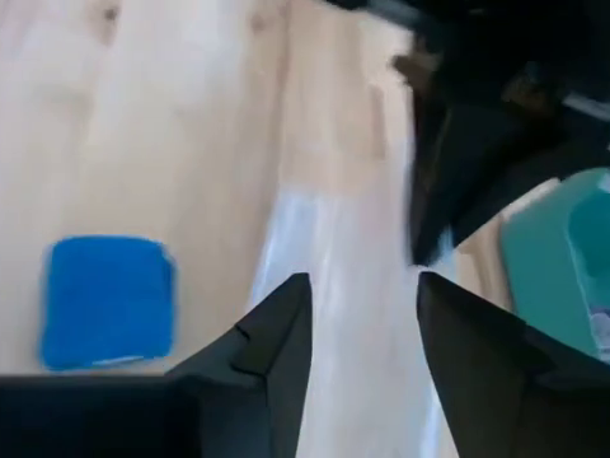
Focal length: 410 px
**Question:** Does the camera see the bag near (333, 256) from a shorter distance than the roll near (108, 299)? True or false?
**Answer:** false

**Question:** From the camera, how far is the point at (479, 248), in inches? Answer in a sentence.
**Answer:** From the lens, the point at (479, 248) is about 15.7 in away.

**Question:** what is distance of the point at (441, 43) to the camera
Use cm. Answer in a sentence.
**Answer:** Looking through the camera, the point at (441, 43) is about 12.0 cm away.

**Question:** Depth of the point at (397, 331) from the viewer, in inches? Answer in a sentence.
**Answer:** The depth of the point at (397, 331) is 12.2 in.

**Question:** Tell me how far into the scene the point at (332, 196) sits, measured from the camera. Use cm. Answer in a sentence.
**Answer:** Looking through the camera, the point at (332, 196) is about 32.8 cm away.

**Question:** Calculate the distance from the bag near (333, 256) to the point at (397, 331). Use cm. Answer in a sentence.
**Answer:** The actual distance between the bag near (333, 256) and the point at (397, 331) is close to 7.5 cm.

